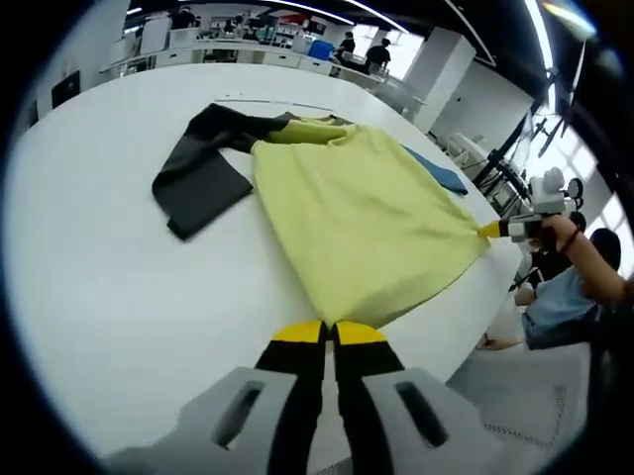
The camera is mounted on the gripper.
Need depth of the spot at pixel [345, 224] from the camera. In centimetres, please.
20.4 cm
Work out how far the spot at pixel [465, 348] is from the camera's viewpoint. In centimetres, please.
17.3 cm
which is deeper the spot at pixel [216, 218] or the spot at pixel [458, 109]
the spot at pixel [458, 109]
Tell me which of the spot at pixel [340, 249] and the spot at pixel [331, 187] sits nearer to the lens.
the spot at pixel [340, 249]
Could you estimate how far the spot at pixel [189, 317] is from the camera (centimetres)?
11.7 cm
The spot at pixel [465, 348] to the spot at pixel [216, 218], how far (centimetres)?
30.0 cm
